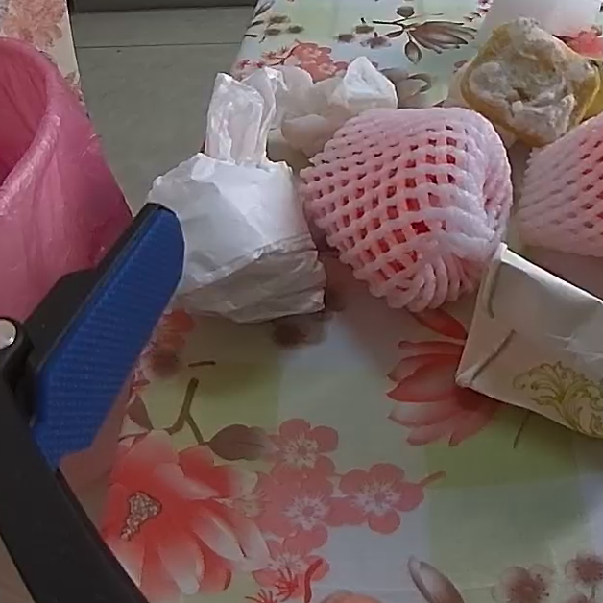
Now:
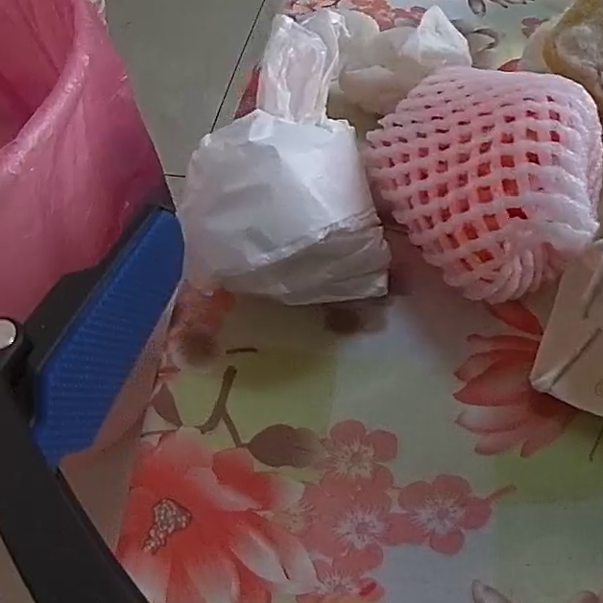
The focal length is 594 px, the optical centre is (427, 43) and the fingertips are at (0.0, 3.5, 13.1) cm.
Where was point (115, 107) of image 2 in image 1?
[86, 161]
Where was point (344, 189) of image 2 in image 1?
[278, 218]
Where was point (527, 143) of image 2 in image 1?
[427, 166]
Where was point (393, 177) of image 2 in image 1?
[322, 206]
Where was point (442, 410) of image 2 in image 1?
[376, 407]
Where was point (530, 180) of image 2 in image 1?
[429, 198]
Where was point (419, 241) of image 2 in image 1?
[346, 260]
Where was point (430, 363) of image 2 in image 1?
[365, 367]
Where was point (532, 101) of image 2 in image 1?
[433, 130]
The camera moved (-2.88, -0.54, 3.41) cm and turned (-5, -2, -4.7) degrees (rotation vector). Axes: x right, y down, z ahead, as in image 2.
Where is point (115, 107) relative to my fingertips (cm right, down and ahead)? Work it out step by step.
Match in image 1: (86, 161)
Lens distortion: too large to triangulate
Depth ~ 23.7 cm
Right of the camera ~ -13.9 cm
Down from the camera ~ 2.8 cm
From the fingertips = (right, down, depth) - fingertips = (-13.9, 2.8, 23.7) - (0.0, 3.5, 13.1) = (-13.9, -0.7, 10.6) cm
Would the fingertips close on that exact spot? no
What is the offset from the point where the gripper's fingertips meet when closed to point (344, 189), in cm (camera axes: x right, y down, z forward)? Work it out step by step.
Match in image 1: (278, 218)
Lens distortion: too large to triangulate
Depth ~ 20.5 cm
Right of the camera ~ -3.0 cm
Down from the camera ~ 5.2 cm
From the fingertips = (right, down, depth) - fingertips = (-3.0, 5.2, 20.5) - (0.0, 3.5, 13.1) = (-3.0, 1.7, 7.4) cm
Would the fingertips close on that exact spot? no
